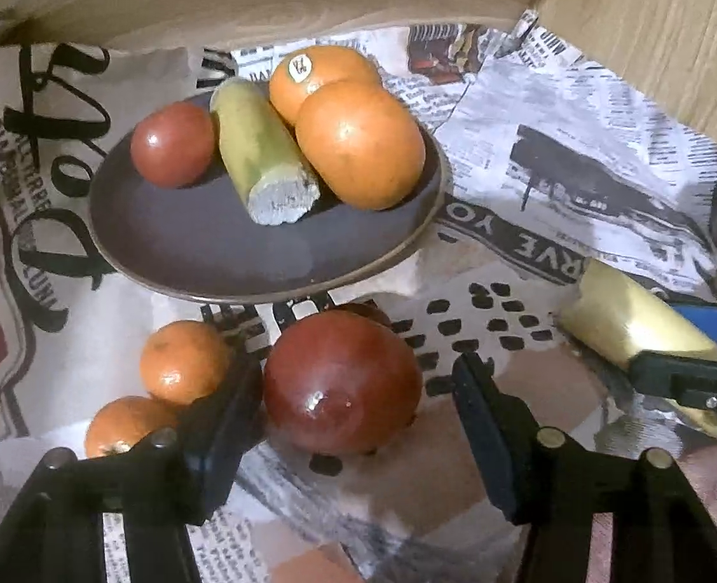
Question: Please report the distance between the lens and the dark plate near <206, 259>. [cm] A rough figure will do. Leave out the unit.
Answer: 16

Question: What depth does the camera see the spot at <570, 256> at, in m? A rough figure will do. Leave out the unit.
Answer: 0.19

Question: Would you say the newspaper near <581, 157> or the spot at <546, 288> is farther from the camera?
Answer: newspaper near <581, 157>

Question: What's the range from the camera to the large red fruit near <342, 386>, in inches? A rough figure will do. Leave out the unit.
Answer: 4

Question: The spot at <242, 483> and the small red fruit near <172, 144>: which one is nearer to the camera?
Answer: spot at <242, 483>

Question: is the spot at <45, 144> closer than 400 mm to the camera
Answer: yes

